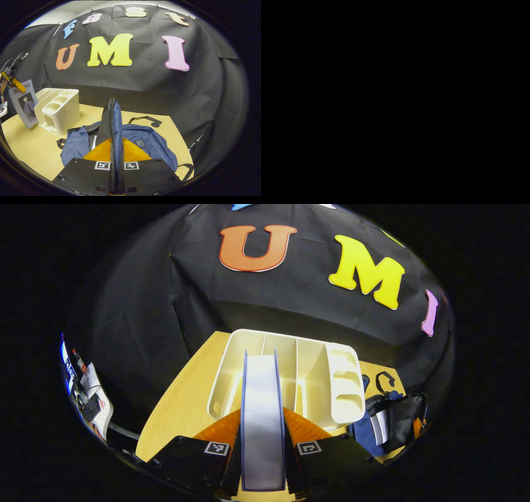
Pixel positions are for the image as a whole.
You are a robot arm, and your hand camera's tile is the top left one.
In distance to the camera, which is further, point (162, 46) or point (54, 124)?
point (162, 46)

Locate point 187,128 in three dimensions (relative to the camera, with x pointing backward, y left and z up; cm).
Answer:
(-57.0, -47.1, -25.0)

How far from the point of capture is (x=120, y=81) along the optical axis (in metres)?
0.584

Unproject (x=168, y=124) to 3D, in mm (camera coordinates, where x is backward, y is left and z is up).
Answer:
(-525, -257, -182)

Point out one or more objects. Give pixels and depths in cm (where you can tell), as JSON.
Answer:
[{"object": "bench", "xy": [33, 147]}, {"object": "schoolbag", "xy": [145, 147], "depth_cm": 29.0}, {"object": "book", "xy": [25, 105]}]

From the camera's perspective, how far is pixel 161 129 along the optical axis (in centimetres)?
46.1

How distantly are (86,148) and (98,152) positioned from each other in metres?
0.218

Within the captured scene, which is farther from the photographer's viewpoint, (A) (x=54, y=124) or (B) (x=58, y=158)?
(A) (x=54, y=124)

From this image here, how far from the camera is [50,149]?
17.7cm

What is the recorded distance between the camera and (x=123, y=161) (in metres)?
0.070

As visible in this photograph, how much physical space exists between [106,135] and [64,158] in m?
0.214

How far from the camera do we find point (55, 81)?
700 mm

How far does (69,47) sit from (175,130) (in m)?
1.205

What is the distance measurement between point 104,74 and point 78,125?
424 millimetres

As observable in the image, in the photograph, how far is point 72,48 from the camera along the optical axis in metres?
0.611

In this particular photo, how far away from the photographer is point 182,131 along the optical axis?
1.947 feet

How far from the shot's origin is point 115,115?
159mm

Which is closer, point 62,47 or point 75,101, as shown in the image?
point 75,101
